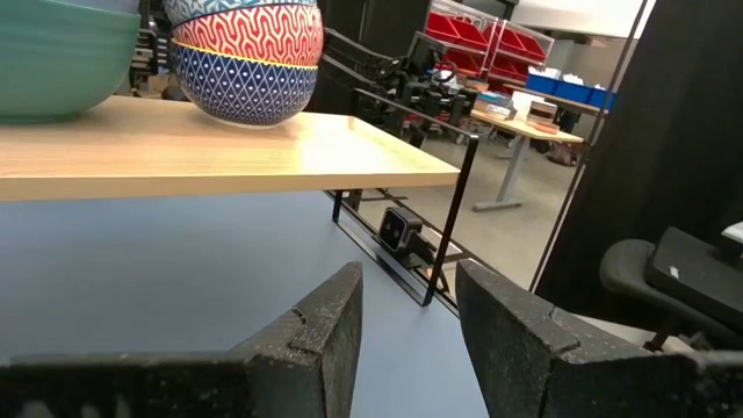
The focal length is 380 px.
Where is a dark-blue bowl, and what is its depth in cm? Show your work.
Position in the image: (244, 87)
Endpoints: (178, 78), (308, 101)
Size in the image = sqrt((308 - 178)^2 + (101 - 78)^2) = 132 px
True size: about 10.7 cm
Depth = focal length * true size / size in the image = 380 * 10.7 / 132 = 30.8 cm
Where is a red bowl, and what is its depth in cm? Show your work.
Position in the image: (251, 35)
Endpoints: (175, 28), (321, 36)
Size in the image = sqrt((321 - 175)^2 + (36 - 28)^2) = 146 px
True size: about 11.4 cm
Depth = focal length * true size / size in the image = 380 * 11.4 / 146 = 29.7 cm
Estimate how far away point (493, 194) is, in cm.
370.7
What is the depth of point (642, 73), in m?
0.696
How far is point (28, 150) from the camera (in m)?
0.210
